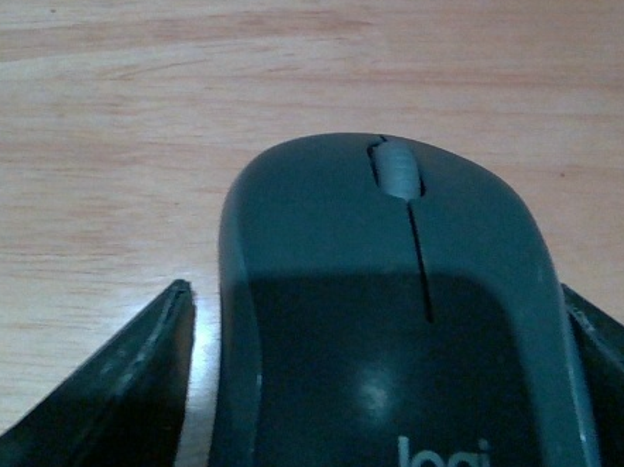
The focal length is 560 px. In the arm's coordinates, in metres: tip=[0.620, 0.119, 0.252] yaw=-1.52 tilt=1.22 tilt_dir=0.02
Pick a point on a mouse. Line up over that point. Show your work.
Mouse: pixel (394, 326)
Going straight down, the gripper lands at: (360, 303)
Offset right in the picture ~ 0.001 m
Offset up in the picture ~ -0.012 m
Picture right, in the arm's axes = (cos(yaw), sin(yaw)) = (cos(-1.52), sin(-1.52)) = (0.051, -0.999)
Picture up, in the arm's axes = (-sin(yaw), cos(yaw)) = (0.999, 0.051)
Move = offset right * picture right + offset up * picture up = 0.001 * (0.051, -0.999) + (-0.012) * (0.999, 0.051) = (-0.012, -0.002) m
Goal = tip + move = (0.620, 0.119) + (-0.012, -0.002) = (0.608, 0.117) m
Length of the move = sqrt((-0.012)**2 + (-0.002)**2) = 0.012 m
Lined up before moving (within 0.02 m)? 0.012 < 0.02, so yes
